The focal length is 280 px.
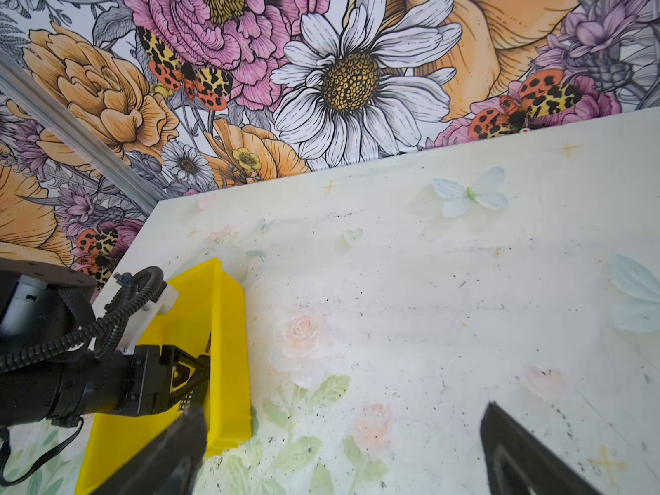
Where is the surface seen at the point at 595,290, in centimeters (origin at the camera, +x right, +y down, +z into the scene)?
(28.4, 4.3, 28.1)

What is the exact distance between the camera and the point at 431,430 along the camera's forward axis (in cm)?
26.8

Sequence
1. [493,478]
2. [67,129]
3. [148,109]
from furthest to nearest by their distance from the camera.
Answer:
1. [67,129]
2. [148,109]
3. [493,478]

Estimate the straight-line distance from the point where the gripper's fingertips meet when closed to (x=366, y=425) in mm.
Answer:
241

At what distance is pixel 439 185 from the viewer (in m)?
0.442

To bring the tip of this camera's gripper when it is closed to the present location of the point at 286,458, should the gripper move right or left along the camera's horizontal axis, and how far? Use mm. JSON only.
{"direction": "left", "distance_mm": 51}

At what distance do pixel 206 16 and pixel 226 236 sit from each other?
336mm

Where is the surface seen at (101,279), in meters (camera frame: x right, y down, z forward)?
(-0.557, 0.074, 0.703)

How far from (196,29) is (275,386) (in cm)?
51.8

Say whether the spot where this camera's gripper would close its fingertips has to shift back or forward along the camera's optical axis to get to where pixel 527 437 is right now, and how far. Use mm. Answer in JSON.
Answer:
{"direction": "back", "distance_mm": 21}

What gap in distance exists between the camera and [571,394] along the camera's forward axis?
242 mm

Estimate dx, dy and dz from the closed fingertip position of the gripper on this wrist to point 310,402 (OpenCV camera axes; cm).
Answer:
(-2.6, 12.1, 23.7)

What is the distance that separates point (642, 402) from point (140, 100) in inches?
33.17

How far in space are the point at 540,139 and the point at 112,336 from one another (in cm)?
60.1

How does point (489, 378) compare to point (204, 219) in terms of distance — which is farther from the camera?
point (204, 219)

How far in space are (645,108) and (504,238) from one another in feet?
0.911

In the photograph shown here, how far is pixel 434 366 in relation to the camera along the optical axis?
0.299 m

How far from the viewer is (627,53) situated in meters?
0.361

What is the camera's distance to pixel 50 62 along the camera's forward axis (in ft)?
1.849

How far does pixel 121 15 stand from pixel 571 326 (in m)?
0.739

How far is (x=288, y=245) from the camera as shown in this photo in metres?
0.495

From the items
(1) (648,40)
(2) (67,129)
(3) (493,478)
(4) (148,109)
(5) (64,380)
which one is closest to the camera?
(3) (493,478)

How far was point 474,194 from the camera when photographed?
0.406 meters

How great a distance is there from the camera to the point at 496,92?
1.408ft

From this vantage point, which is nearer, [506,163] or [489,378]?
[489,378]

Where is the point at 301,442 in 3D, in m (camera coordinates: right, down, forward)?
(-0.032, 0.208, 0.308)

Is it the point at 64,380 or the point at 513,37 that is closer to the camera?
the point at 64,380
